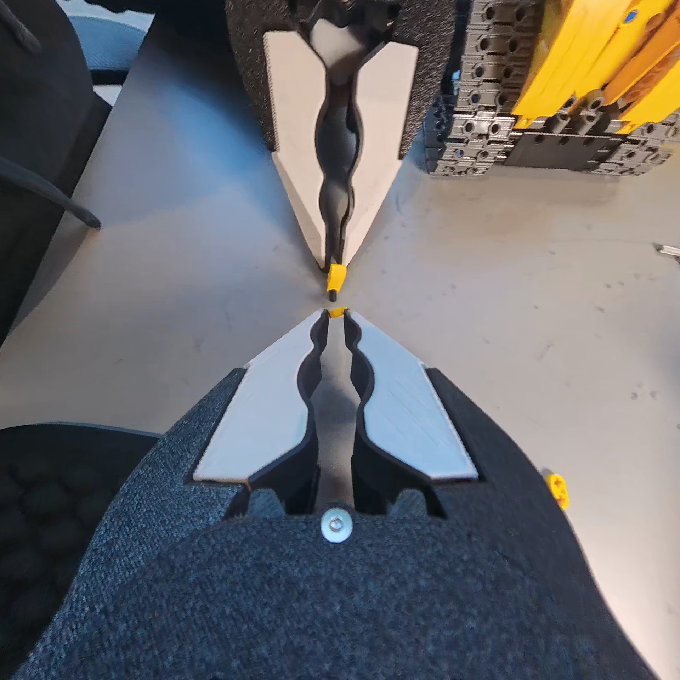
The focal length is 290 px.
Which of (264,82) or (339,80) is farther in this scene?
(339,80)

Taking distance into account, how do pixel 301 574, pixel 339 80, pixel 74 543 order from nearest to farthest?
pixel 301 574
pixel 74 543
pixel 339 80

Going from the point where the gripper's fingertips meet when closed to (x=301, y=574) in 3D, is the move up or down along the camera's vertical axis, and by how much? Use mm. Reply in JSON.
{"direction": "down", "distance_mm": 52}

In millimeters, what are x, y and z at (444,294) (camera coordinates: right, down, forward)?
(66, -29, 181)

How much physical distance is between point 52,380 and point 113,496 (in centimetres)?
7.9

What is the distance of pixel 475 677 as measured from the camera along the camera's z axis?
37 millimetres

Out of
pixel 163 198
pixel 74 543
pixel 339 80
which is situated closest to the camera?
pixel 74 543

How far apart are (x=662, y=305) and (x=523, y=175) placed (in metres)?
0.127

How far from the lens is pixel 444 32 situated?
4.69 inches

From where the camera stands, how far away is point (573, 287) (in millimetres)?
187

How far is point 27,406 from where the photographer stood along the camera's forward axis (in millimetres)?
149

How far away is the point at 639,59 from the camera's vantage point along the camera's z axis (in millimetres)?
148

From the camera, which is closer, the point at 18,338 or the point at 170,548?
the point at 170,548

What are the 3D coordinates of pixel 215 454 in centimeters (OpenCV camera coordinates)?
(-3.0, 2.7, 6.8)

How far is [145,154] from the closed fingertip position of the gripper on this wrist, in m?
0.184

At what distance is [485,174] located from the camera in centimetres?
21.1

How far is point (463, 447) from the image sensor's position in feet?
0.229

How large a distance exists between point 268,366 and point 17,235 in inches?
6.97

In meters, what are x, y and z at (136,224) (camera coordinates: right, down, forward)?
(-0.130, -0.074, 0.183)

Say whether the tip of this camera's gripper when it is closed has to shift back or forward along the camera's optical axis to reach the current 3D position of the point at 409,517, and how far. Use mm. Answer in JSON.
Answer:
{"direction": "back", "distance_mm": 100}

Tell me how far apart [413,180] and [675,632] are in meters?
0.284

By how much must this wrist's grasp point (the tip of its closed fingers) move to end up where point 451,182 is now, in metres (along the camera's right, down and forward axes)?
(0.081, -0.099, 0.054)

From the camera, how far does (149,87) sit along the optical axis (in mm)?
218

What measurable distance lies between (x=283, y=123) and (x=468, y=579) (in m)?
0.168

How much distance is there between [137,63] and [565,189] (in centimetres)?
34.2

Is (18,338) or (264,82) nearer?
(264,82)

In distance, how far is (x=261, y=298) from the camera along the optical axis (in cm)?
17.4
